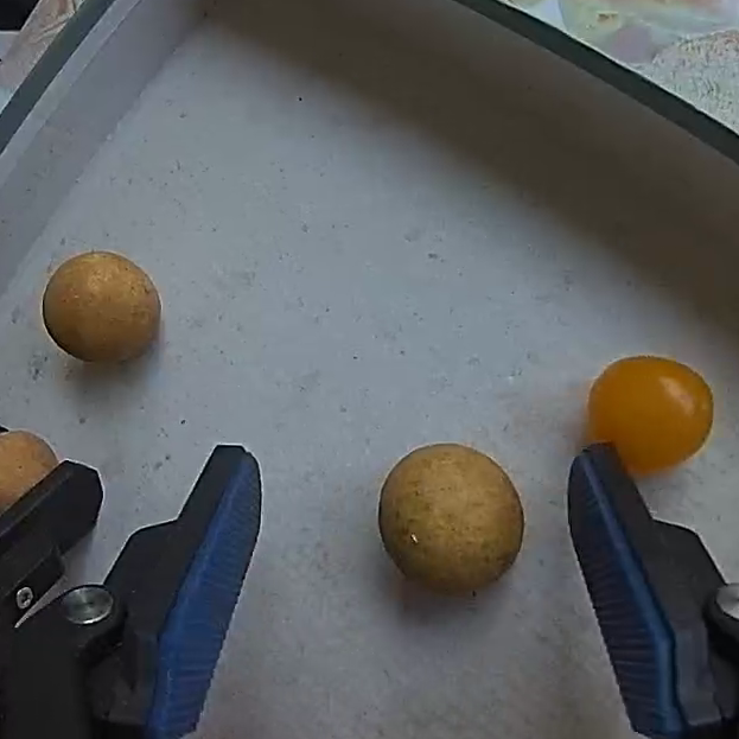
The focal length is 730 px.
1. Looking at the picture, what's the actual width of the yellow round fruit at (x=445, y=510) in centimeters?
2.5 cm
2. Range to the yellow tomato at (x=650, y=409) in centimeters?
11.9 cm
3. Between the yellow round fruit at (x=445, y=510) and the yellow tomato at (x=650, y=409), what's the distance in centimeters?
3.9 cm
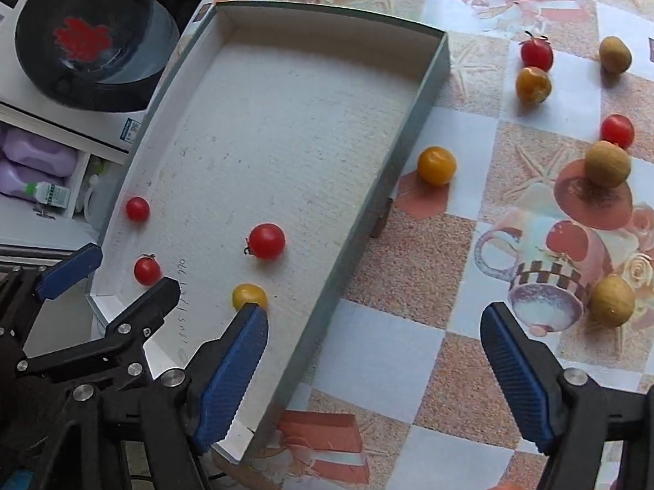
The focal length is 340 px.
4. Range to the tray at (x=290, y=114) in centimeters?
22.3 cm
5. Between the yellow round fruit at (x=435, y=169) and the tray at (x=290, y=114), what's the distance in centimeters?
11.0 cm
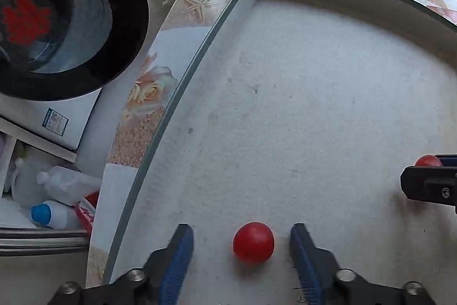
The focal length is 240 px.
6. Range to the red cherry tomato at (x=253, y=242) in centimeters?
10.9 cm
